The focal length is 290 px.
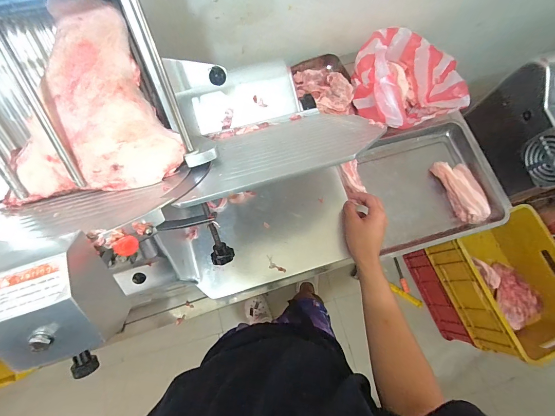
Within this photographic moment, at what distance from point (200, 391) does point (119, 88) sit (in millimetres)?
405

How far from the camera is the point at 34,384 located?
139.1 cm

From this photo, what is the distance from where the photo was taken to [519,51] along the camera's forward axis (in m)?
1.131

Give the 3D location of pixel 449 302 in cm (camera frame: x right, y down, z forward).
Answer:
(77.6, 42.5, 130.0)

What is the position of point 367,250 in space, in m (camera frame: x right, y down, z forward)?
(0.167, 0.079, 0.539)

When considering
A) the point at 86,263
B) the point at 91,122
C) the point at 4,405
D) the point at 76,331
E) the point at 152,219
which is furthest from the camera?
the point at 4,405

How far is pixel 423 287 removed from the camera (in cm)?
146.0

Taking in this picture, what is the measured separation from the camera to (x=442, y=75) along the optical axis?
0.839 meters

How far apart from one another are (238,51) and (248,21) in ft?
0.314

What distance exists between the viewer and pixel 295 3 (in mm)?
795

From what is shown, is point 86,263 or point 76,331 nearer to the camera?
point 76,331

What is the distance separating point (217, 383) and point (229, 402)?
57 millimetres

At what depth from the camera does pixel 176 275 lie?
476 millimetres

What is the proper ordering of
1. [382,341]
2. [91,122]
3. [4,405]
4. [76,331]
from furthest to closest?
[4,405]
[382,341]
[91,122]
[76,331]

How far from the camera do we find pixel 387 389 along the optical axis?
17.40 inches

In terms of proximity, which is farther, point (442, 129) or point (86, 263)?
point (442, 129)

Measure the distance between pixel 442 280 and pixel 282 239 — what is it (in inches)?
41.03

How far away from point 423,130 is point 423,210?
0.792 ft

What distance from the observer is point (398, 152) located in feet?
2.855

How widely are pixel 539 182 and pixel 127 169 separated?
1.091m

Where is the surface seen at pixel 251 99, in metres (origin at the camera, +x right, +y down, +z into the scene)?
(-0.055, -0.224, 0.595)

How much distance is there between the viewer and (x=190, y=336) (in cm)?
141.6
